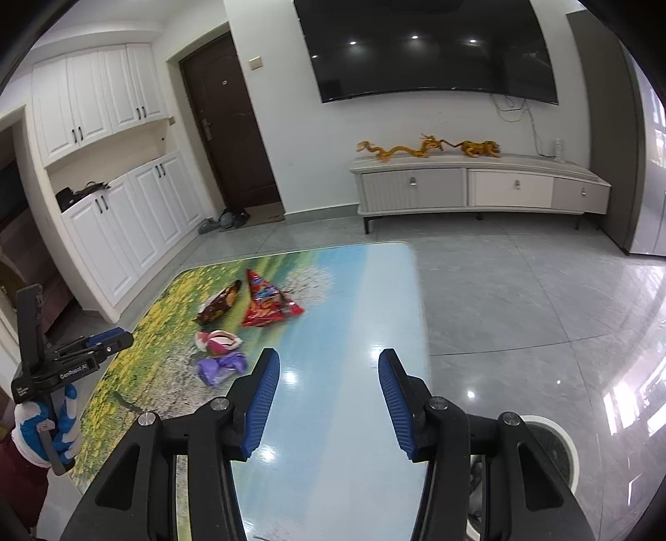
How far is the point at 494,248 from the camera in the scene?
1128 mm

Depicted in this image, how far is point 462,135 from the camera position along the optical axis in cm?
120.4

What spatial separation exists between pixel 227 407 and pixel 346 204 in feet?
5.798

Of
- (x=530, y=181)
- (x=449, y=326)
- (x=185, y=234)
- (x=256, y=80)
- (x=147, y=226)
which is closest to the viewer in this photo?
(x=449, y=326)

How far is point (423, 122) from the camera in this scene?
121.9 cm

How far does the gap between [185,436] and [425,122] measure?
1679 mm

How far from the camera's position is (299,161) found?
5.155 feet

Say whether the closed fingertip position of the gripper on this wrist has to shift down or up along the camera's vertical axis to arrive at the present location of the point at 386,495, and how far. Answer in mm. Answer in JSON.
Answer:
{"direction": "down", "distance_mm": 139}

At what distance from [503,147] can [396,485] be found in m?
1.805

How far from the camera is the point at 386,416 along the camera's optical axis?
224 millimetres

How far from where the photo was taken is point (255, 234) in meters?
1.942

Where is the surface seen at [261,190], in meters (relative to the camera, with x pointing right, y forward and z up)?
(-0.680, 2.388, 1.000)

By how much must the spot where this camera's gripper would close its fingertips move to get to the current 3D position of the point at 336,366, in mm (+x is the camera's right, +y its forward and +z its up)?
(7, 158, -51)

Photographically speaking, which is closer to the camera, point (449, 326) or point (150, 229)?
point (449, 326)

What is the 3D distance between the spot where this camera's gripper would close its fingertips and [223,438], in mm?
74

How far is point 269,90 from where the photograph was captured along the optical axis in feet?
4.124

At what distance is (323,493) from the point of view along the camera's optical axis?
0.175m

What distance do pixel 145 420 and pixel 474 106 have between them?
1784mm

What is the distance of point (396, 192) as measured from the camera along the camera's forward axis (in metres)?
1.285

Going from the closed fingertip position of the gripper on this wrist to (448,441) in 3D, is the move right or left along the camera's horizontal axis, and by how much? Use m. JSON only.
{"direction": "right", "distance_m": 0.032}

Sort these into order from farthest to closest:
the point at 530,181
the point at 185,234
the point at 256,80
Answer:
the point at 185,234 → the point at 256,80 → the point at 530,181

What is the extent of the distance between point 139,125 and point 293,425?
2621 mm

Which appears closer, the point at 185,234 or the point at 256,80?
the point at 256,80

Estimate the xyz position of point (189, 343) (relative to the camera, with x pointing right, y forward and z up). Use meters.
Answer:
(-0.231, 0.374, -0.089)

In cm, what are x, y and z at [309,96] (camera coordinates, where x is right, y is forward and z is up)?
(-12.4, 125.4, 119.8)

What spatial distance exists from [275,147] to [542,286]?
5.787ft

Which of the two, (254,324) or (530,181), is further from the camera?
(530,181)
